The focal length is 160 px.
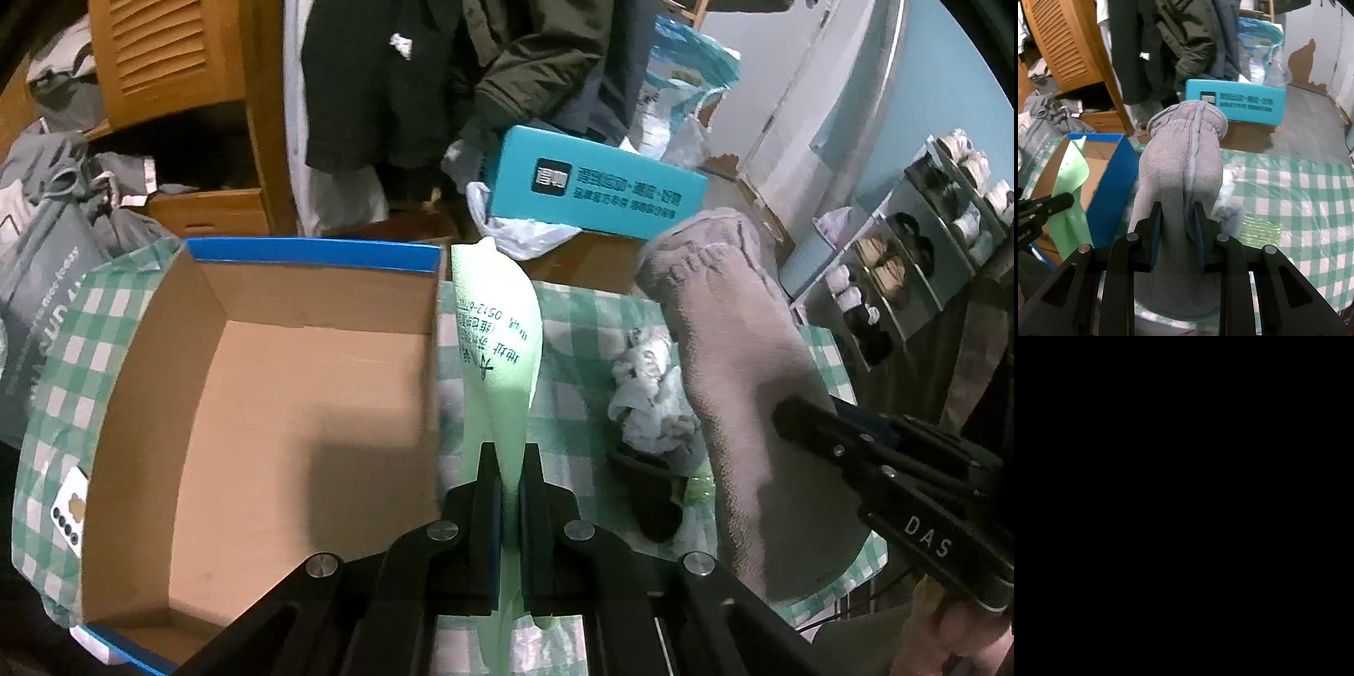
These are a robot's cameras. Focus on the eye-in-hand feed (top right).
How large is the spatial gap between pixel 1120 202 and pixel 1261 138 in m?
0.572

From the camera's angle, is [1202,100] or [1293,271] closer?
[1293,271]

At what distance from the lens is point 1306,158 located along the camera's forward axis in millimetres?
764

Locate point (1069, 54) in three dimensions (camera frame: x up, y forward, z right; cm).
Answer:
(57.1, 47.6, -57.2)

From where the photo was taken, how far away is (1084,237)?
16.5 centimetres

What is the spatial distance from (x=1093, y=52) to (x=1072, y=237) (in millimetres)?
761

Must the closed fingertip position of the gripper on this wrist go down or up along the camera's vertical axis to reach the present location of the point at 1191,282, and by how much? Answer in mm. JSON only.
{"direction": "down", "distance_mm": 46}

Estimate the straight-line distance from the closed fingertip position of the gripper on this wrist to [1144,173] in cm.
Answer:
4.3

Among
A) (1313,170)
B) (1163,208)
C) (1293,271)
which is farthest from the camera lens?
(1313,170)

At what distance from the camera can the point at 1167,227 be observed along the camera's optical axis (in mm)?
109

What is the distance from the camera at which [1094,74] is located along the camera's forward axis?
59.3 cm

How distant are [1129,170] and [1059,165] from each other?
22.8cm

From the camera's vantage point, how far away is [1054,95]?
0.733 meters

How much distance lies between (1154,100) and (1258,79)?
41.1cm

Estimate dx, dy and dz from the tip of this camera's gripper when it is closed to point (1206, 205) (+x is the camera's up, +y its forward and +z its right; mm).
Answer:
(6, -5, 22)

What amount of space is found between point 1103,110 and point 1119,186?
0.829 meters

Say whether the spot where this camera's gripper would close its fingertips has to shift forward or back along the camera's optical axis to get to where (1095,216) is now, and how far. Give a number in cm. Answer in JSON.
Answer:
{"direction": "forward", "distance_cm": 10.7}

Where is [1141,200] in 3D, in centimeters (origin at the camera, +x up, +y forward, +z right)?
(-2.8, 13.1, -3.8)

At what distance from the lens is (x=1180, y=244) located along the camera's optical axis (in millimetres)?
105

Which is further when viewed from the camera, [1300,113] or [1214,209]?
[1300,113]

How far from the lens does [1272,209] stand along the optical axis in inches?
11.99

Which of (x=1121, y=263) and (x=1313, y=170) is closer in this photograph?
(x=1121, y=263)

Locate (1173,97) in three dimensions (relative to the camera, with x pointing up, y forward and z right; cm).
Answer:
(30.4, 63.6, -5.2)

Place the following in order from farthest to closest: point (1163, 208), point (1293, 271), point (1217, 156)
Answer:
point (1217, 156)
point (1163, 208)
point (1293, 271)

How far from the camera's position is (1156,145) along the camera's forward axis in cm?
13.6

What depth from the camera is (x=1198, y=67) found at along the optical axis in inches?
17.08

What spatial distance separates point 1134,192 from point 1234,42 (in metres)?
0.506
